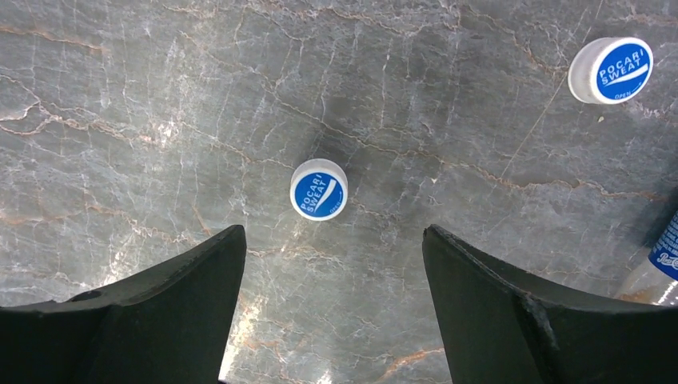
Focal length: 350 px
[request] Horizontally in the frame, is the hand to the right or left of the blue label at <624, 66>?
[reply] left
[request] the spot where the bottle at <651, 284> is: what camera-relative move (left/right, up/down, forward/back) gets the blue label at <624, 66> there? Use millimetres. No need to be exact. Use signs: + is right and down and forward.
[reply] [+71, +117, +65]
